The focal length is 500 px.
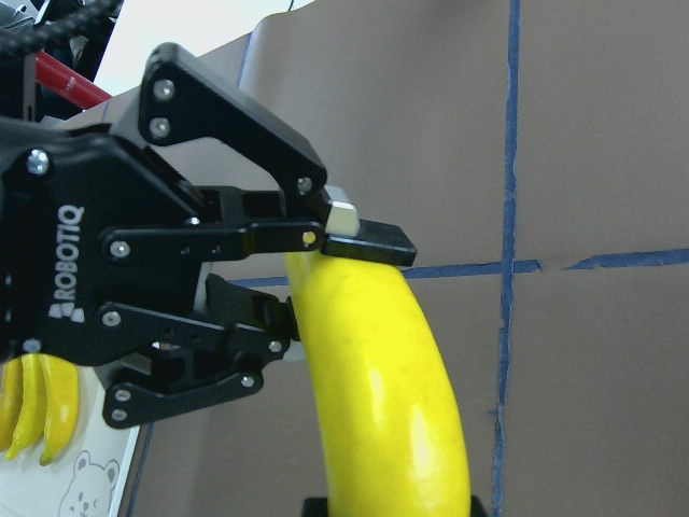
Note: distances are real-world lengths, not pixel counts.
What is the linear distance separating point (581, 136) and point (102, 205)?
0.365 metres

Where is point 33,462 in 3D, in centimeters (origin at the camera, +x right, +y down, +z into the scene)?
(-42.5, 28.0, 67.5)

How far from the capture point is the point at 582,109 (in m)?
0.395

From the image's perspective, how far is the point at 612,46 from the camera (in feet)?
1.308

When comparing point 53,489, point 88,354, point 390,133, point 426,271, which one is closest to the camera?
point 88,354

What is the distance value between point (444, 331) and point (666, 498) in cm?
17.5

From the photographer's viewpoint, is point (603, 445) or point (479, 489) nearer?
point (603, 445)

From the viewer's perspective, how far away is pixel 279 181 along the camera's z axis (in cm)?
14.5

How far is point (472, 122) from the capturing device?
1.486ft

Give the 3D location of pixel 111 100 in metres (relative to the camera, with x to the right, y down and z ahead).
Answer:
(-0.453, -0.302, 0.962)

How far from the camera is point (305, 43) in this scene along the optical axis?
0.648 metres

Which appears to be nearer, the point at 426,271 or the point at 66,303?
the point at 66,303

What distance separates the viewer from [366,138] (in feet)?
1.719

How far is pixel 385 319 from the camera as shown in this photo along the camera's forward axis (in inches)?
5.43

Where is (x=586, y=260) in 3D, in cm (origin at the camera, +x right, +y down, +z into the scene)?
(17.1, 0.2, 35.4)

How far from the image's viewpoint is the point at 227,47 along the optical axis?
76.3 cm

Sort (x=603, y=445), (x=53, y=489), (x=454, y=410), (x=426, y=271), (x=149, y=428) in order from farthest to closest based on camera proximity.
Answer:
1. (x=53, y=489)
2. (x=149, y=428)
3. (x=426, y=271)
4. (x=603, y=445)
5. (x=454, y=410)

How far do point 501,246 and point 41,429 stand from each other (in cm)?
65.0

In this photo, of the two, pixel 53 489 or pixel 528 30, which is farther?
pixel 53 489

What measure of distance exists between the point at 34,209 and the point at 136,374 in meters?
0.061

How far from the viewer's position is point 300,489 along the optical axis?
1.392 feet

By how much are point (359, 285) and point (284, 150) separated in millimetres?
45

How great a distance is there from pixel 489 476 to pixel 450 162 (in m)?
0.261
